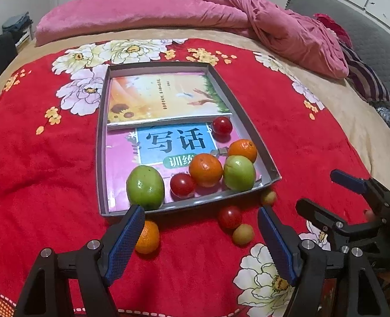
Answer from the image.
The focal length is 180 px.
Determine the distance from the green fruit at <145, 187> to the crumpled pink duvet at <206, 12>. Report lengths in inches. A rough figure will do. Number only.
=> 29
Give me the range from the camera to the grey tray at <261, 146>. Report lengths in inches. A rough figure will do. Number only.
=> 10
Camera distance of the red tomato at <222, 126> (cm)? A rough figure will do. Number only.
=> 27
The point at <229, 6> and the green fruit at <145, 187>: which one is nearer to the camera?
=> green fruit at <145, 187>
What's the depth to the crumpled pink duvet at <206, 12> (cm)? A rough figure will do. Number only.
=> 57
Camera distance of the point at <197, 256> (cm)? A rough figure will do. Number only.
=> 19
